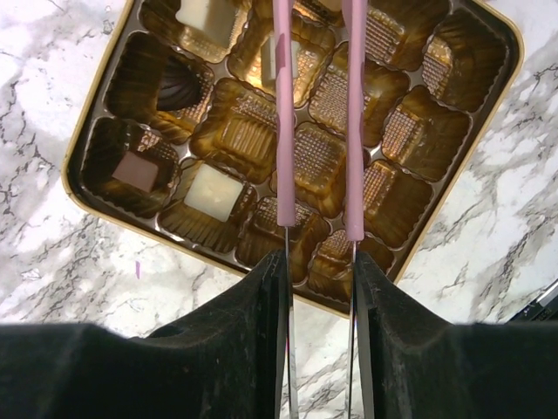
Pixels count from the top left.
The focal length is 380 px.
Prompt: If the gripper moves 20 cm forward, will its fingertips overshoot the gold box at x=417, y=131? True or false?
Response: True

Prompt: Would moving right or moving left take the gripper away from the gold box at x=417, y=131?
Response: left

Prompt: Does the brown square lie to the right of the claw here? True or false?
Response: False

